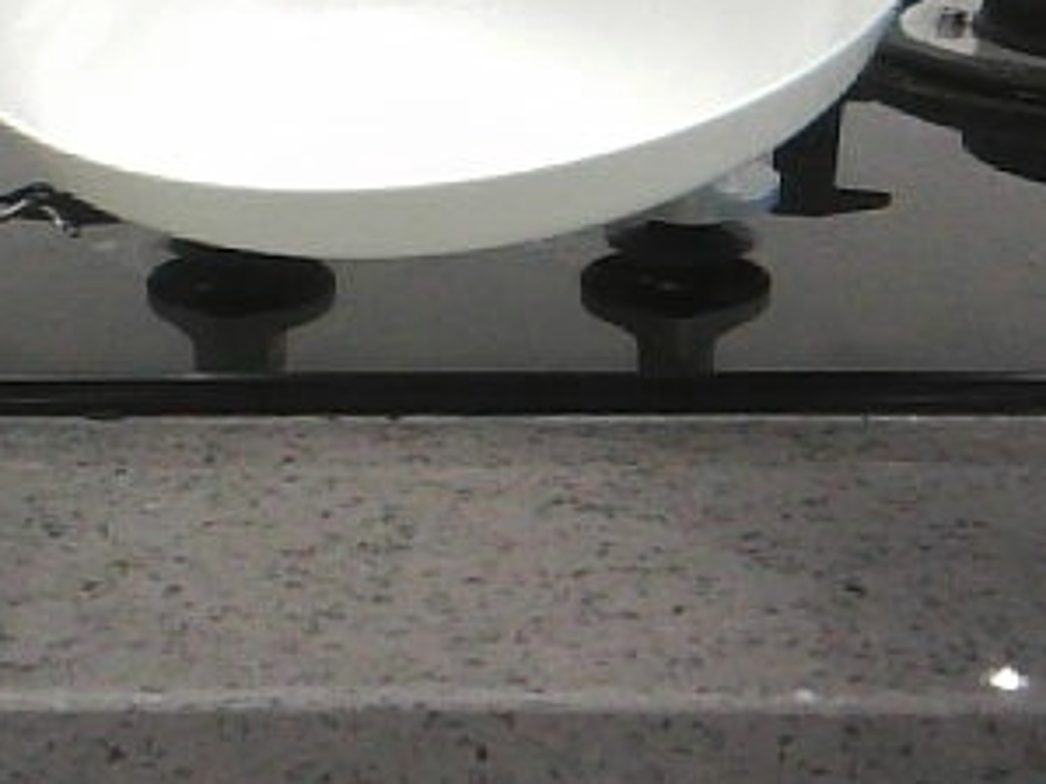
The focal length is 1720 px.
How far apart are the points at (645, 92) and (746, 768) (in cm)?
12.5
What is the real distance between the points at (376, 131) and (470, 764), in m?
0.119
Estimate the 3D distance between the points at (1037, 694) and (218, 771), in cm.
11.1
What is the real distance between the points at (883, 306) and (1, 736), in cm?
31.8
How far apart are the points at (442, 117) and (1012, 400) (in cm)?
11.4
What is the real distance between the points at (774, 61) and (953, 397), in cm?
6.9
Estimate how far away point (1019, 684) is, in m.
0.231
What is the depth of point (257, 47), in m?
0.330
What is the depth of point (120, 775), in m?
0.236
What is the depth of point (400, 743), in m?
0.233
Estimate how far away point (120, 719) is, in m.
0.233
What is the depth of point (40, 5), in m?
0.356
